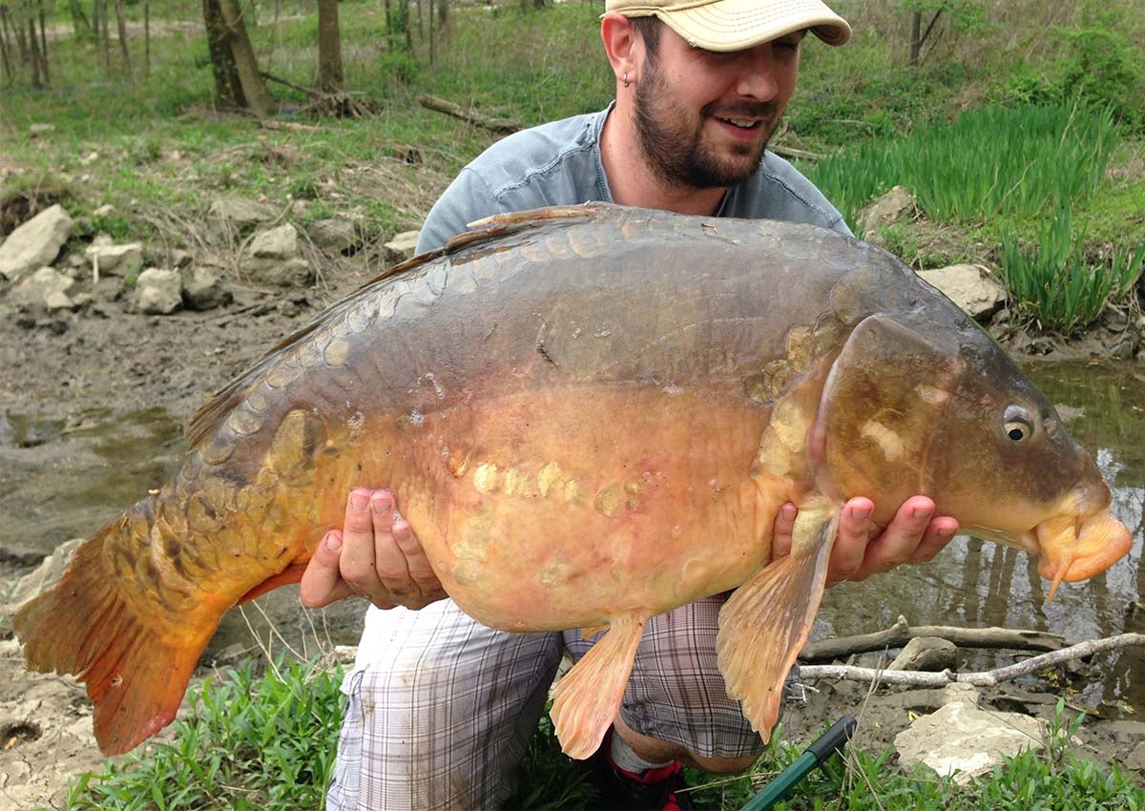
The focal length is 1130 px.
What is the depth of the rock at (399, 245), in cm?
741.0
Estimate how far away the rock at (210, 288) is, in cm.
716.4
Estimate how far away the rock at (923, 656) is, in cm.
320.9
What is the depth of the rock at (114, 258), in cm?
738.7
